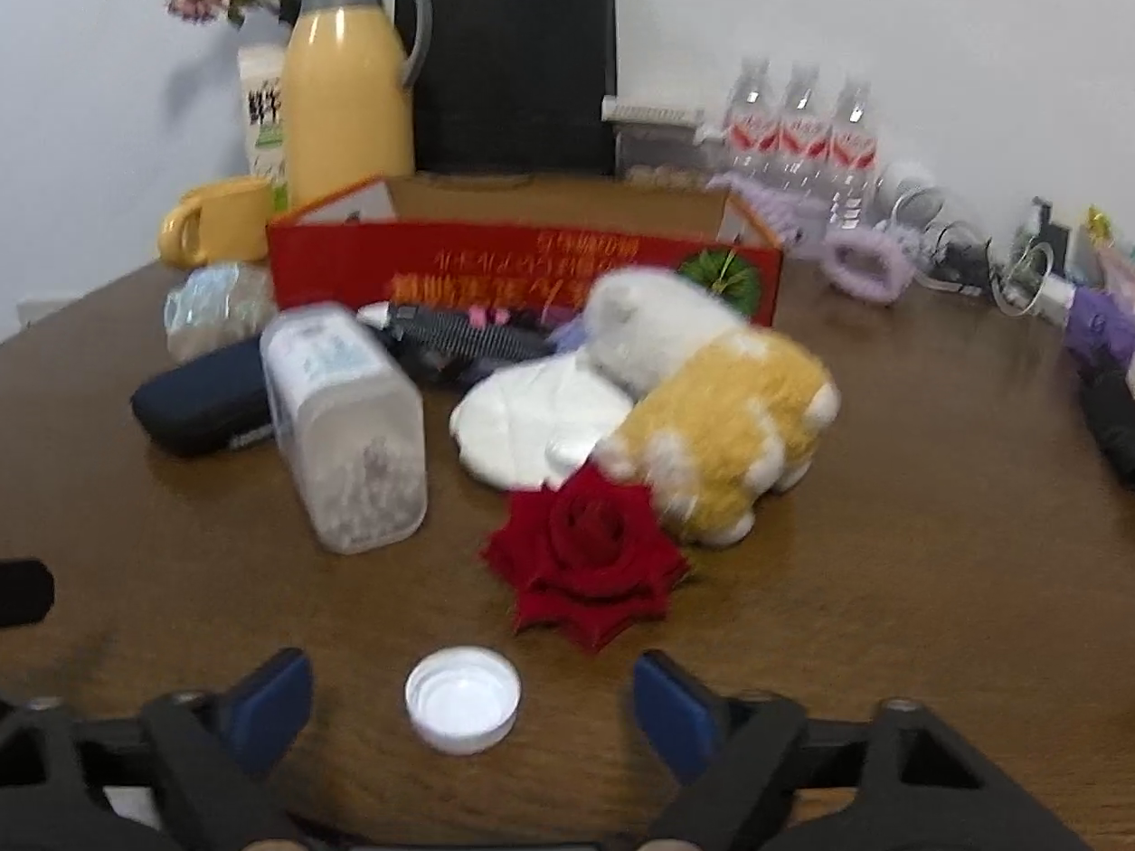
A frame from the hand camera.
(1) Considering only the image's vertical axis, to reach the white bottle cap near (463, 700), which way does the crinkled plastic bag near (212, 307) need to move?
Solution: Down
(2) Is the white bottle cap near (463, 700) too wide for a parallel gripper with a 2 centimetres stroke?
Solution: Yes
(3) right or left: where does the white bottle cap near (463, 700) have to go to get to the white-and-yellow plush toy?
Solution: Right
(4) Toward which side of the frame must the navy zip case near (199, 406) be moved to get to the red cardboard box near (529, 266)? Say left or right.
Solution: Right
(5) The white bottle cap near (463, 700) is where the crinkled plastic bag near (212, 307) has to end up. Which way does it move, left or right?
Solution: Right
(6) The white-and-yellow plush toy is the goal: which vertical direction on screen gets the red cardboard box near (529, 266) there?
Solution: Down
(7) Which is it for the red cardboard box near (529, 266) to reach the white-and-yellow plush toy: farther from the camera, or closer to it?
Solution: Closer
